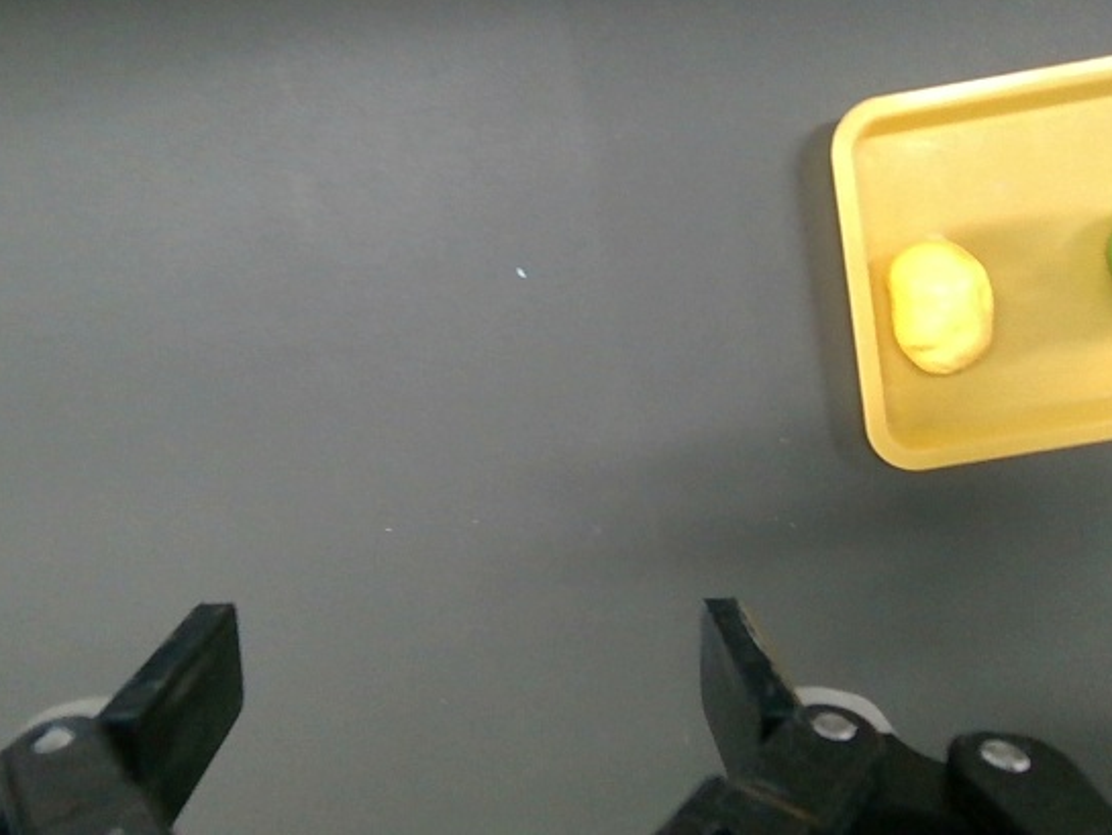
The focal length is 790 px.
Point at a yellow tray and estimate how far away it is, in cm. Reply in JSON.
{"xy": [1021, 166], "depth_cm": 56.2}
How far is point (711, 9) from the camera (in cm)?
56.1
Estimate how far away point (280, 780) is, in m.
0.633
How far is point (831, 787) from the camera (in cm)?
9.2
